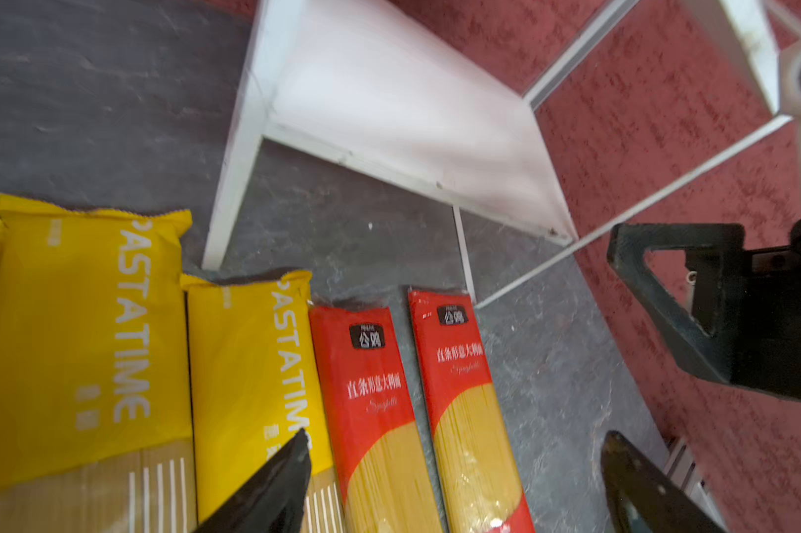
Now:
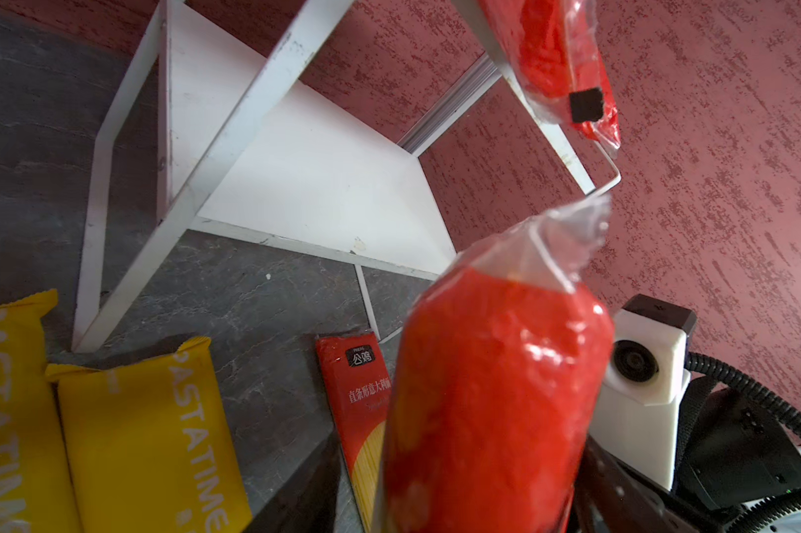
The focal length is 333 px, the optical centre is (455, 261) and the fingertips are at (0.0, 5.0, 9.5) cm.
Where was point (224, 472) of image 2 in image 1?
[311, 397]
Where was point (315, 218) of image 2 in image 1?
[401, 147]
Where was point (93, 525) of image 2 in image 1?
[201, 417]
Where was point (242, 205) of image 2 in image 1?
[323, 118]
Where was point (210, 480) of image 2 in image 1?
[298, 403]
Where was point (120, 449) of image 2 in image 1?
[227, 357]
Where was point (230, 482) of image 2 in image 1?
[315, 408]
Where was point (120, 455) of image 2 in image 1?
[226, 362]
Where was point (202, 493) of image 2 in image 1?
[290, 413]
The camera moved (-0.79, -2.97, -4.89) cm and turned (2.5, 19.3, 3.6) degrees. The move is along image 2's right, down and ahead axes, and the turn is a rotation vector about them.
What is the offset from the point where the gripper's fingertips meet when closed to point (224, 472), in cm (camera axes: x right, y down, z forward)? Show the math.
Match in image 1: (311, 397)
Lens distortion: small
Corrected for the turn = (311, 397) rotated by (-2.5, -19.3, -3.6) degrees = (155, 466)
Parallax in x = 155 - 224 = -69 px
Pixels from centre = 155 - 455 = -300 px
Depth = (focal length * move right - pixels from centre * move ahead) / parallax = (333 * (-0.79) - (-300) * (-4.89)) / (-69) = (-263.07 - 1467) / (-69) = -1730.07 / (-69) = 25.1 cm
Right of the camera ≈ -17.5 cm
Down from the camera ≈ 14.9 cm
Offset = (right, down, depth) - fingertips = (-17.5, 14.9, 25.1) - (0.0, 5.0, 9.5) = (-17.5, 9.9, 15.6) cm
If I closed now, would that point be between the fingertips? no
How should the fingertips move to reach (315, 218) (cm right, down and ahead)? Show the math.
Match in image 1: (401, 147)
Lens distortion: small
Corrected for the turn = (401, 147) rotated by (-2.5, -19.3, -3.6) degrees = (268, 158)
Parallax in y = 158 - 218 = -60 px
Pixels from centre = 158 - 261 = -103 px
Depth = (focal length * move down - pixels from centre * move ahead) / parallax = (333 * (-2.97) - (-103) * (-4.89)) / (-60) = (-989.01 - 503.67) / (-60) = -1492.68 / (-60) = 24.9 cm
Right of the camera ≈ -10.5 cm
Down from the camera ≈ -3.0 cm
Offset = (right, down, depth) - fingertips = (-10.5, -3.0, 24.9) - (0.0, 5.0, 9.5) = (-10.5, -8.0, 15.4) cm
If I closed now, would that point be between the fingertips? no
